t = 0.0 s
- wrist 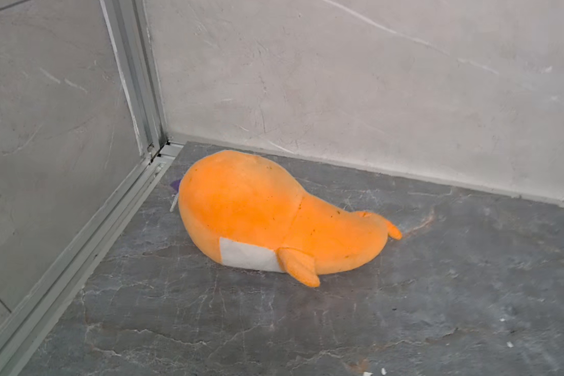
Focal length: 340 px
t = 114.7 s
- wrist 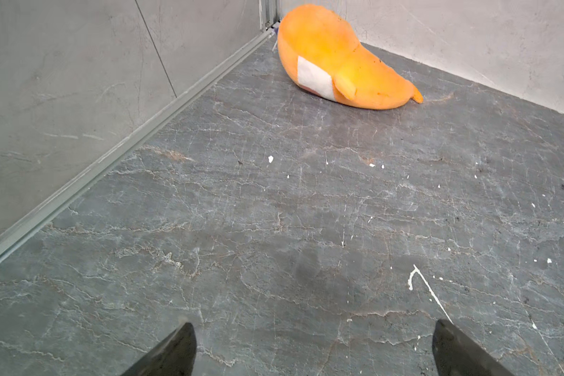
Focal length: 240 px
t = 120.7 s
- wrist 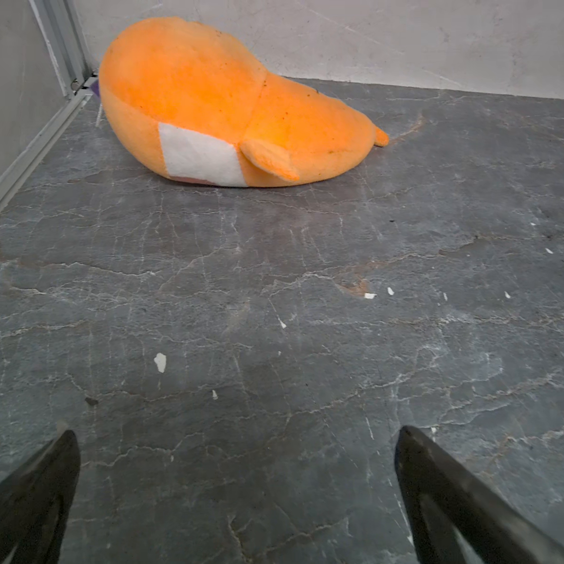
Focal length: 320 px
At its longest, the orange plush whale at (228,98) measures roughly 16 cm.
